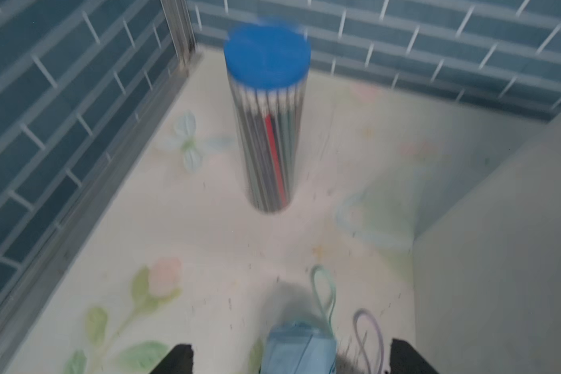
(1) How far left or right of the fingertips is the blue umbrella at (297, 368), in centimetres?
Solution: Right by 0.6cm
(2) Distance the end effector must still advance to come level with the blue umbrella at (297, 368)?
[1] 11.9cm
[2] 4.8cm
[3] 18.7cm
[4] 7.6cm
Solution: 4
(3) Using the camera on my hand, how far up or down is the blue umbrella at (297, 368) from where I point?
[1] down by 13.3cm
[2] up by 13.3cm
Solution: 1
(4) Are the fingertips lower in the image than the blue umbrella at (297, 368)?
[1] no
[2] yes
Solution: 1
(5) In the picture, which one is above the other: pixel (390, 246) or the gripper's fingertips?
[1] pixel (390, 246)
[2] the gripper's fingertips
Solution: 1
